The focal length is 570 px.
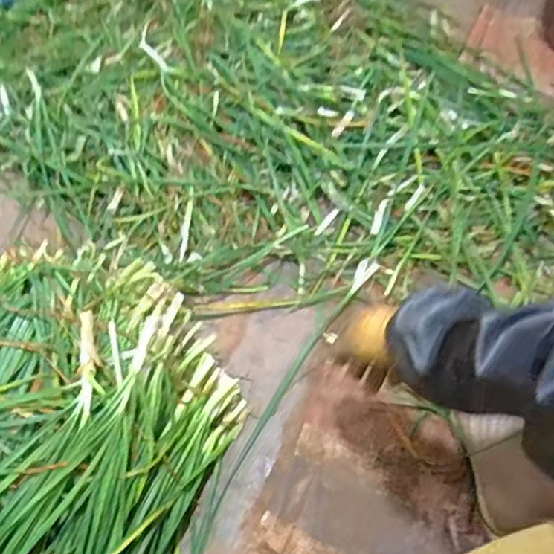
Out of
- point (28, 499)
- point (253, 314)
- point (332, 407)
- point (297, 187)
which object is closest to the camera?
point (28, 499)

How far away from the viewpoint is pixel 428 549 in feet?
2.16

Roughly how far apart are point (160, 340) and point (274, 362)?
17.4cm

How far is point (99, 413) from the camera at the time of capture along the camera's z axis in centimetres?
62.8

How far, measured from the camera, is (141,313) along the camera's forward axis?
71.1 centimetres

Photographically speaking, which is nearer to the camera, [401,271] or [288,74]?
[401,271]

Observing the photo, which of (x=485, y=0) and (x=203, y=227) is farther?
(x=485, y=0)

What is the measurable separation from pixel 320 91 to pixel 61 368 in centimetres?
60.0

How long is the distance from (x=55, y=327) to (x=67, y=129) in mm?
423

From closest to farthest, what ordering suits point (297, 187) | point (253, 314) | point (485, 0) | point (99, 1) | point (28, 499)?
point (28, 499), point (253, 314), point (297, 187), point (99, 1), point (485, 0)

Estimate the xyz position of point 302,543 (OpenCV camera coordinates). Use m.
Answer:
(0.030, 0.318, 0.661)

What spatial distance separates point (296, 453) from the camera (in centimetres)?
72.3

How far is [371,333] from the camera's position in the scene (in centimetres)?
53.9

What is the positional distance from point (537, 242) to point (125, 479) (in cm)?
66.7

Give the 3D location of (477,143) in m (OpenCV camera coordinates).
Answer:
(0.312, -0.205, 0.926)

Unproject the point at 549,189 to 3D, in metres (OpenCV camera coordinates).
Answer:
(0.409, -0.129, 0.892)

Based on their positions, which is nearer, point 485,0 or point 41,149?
point 41,149

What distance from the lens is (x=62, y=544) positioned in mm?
585

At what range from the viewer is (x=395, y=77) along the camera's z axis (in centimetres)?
99.9

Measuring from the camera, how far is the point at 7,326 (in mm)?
666

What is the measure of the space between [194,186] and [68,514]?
20.04 inches

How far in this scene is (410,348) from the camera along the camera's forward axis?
1.550 ft

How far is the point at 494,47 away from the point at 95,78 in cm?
71.5
